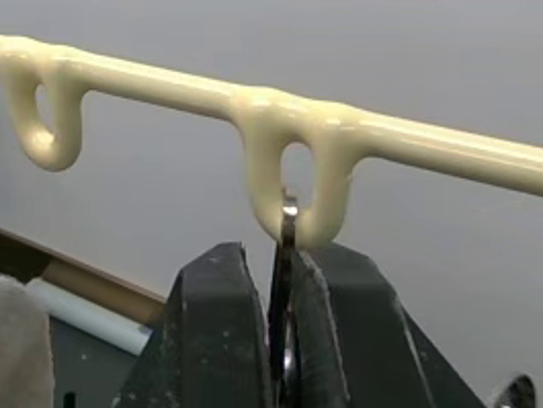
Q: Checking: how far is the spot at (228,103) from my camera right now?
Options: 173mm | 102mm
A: 102mm
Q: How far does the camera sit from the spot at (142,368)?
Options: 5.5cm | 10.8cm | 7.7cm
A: 7.7cm
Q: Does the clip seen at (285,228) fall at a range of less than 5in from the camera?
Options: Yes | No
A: Yes
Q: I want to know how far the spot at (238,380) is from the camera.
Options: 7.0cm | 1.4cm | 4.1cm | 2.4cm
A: 7.0cm
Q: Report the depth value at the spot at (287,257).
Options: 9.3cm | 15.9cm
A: 9.3cm
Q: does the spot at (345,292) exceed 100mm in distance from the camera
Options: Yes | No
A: No
